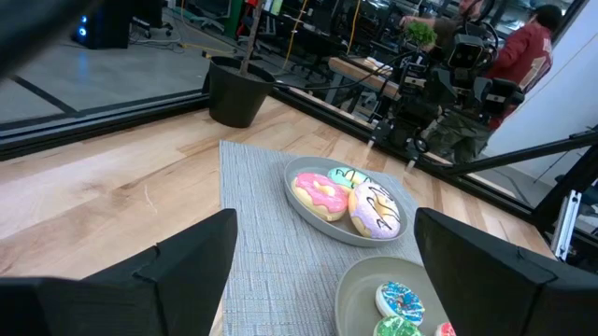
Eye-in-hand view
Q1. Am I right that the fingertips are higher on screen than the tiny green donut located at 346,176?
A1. No.

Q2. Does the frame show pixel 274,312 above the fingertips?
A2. No.

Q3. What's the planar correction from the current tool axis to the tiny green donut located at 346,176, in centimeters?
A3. The in-plane displacement from the gripper axis to the tiny green donut located at 346,176 amounts to 5.8 centimeters right and 11.4 centimeters down.

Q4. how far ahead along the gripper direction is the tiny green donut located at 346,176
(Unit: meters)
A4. 0.342 meters in the pointing direction.

